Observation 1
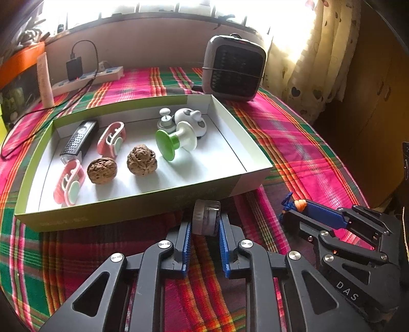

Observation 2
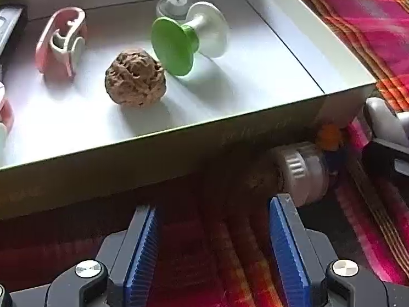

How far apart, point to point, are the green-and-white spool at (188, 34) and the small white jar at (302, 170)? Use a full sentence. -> Measured point to point, the green-and-white spool at (188, 34) and the small white jar at (302, 170) are 86 mm apart.
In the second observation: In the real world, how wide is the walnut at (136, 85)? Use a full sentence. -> The width across the walnut at (136, 85) works out to 29 mm.
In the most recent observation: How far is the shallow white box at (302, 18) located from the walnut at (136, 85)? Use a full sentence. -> The actual distance between the shallow white box at (302, 18) and the walnut at (136, 85) is close to 112 mm.
